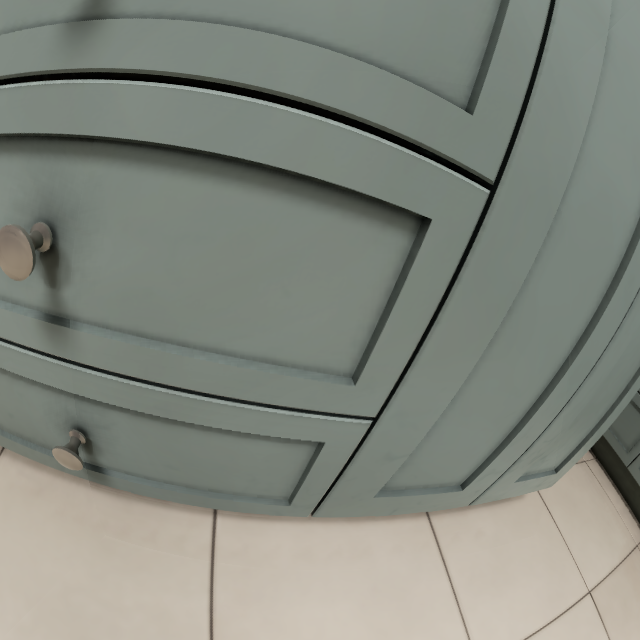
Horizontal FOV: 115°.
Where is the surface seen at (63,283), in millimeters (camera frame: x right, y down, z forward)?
(-162, -23, 155)

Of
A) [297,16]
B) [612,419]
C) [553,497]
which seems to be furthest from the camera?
[553,497]

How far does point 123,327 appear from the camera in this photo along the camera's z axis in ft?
0.581

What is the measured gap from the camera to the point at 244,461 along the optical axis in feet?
0.850

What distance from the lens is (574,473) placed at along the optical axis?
63.6 cm

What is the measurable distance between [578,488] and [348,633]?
29.62 inches

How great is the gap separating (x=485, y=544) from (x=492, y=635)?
180mm

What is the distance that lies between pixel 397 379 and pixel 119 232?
202mm

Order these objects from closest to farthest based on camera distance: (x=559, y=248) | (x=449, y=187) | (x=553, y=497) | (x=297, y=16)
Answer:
(x=297, y=16), (x=449, y=187), (x=559, y=248), (x=553, y=497)

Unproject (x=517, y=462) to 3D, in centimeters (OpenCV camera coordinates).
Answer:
(26.3, 19.0, 33.8)

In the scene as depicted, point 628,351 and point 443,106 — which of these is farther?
point 628,351

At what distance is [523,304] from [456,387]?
84mm

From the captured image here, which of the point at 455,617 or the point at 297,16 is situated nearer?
the point at 297,16

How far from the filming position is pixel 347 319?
0.195 metres

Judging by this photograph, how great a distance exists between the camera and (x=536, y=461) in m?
0.373

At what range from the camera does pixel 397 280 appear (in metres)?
0.184

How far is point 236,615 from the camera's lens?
0.252m

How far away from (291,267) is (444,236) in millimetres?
88

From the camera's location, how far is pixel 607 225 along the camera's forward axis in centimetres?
18.2

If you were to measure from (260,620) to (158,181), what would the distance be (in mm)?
445

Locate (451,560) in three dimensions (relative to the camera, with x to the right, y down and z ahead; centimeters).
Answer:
(21.4, 39.2, 38.4)

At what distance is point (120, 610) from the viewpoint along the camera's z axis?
7.91 inches

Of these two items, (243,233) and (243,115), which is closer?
(243,115)
